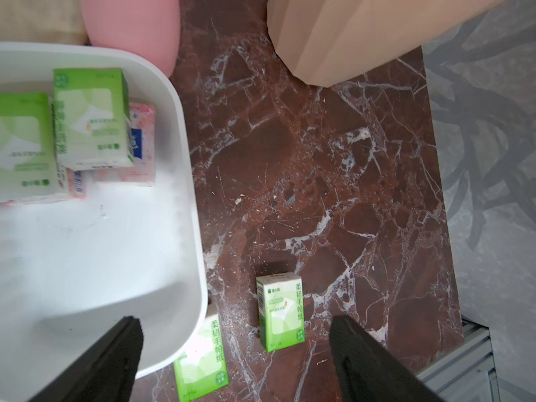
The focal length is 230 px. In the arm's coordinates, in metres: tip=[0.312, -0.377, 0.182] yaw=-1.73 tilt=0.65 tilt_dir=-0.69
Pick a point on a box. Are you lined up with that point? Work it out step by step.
Box: at (280, 292)
Spot straight below the gripper: (188, 269)
Gap right in the image ≈ 0.109 m
Gap up in the image ≈ -0.037 m
Image right, in the arm's axes = (cos(yaw), sin(yaw)) = (cos(-1.73), sin(-1.73)) = (-0.159, -0.987)
Image up, in the arm's axes = (-sin(yaw), cos(yaw)) = (0.987, -0.159)
Move = gap right × image right + gap up × image up = 0.109 × (-0.159, -0.987) + (-0.037) × (0.987, -0.159) = (-0.054, -0.102) m
New position = tip + move = (0.312, -0.377) + (-0.054, -0.102) = (0.258, -0.479) m
Length of the move = √((-0.054)² + (-0.102)²) = 0.115 m
Lined up (within 0.02 m)? 0.115 ≥ 0.02, so no
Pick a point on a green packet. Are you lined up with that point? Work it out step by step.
Green packet: at (7, 120)
Spot straight below the gripper: (188, 269)
Gap right in the image ≈ -0.131 m
Gap up in the image ≈ 0.109 m
Image right, in the arm's axes = (cos(yaw), sin(yaw)) = (cos(-1.73), sin(-1.73)) = (-0.159, -0.987)
Image up, in the arm's axes = (-sin(yaw), cos(yaw)) = (0.987, -0.159)
Move = gap right × image right + gap up × image up = -0.131 × (-0.159, -0.987) + 0.109 × (0.987, -0.159) = (0.128, 0.112) m
New position = tip + move = (0.312, -0.377) + (0.128, 0.112) = (0.440, -0.265) m
Length of the move = √(0.128² + 0.112²) = 0.170 m
Lined up (within 0.02 m)? 0.170 ≥ 0.02, so no
